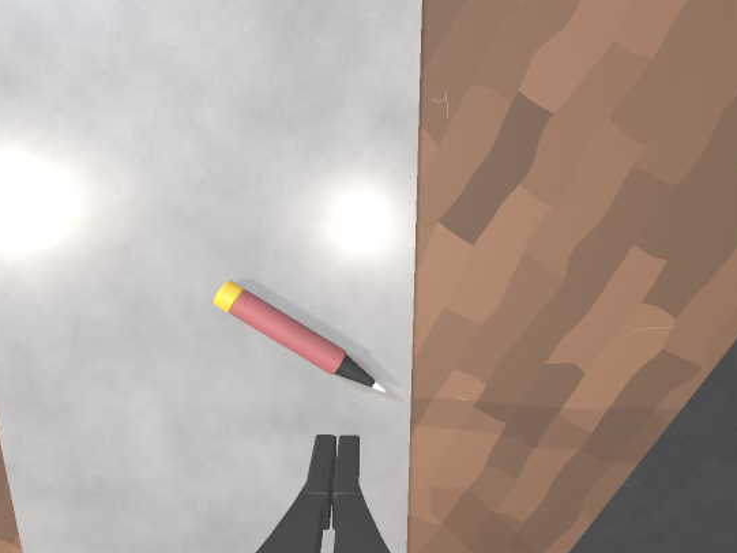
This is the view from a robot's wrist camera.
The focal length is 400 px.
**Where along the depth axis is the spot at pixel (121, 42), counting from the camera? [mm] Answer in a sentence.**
From where the picture was taken, the spot at pixel (121, 42) is about 172mm away.

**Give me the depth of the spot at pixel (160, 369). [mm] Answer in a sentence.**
Seen from the camera, the spot at pixel (160, 369) lies at a depth of 200mm.

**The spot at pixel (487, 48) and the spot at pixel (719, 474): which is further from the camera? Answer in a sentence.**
Depth comparison of the spot at pixel (487, 48) and the spot at pixel (719, 474): the farther is the spot at pixel (719, 474).

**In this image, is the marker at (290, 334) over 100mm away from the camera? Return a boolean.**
True

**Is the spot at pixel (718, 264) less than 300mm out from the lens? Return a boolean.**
True

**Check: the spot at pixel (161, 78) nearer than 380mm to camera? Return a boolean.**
True

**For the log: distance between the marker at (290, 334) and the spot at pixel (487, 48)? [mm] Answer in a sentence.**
The segment joining the marker at (290, 334) and the spot at pixel (487, 48) has a length of 150mm.

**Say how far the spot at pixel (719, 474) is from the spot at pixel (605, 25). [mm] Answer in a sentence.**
The distance from the spot at pixel (719, 474) to the spot at pixel (605, 25) is 1348mm.

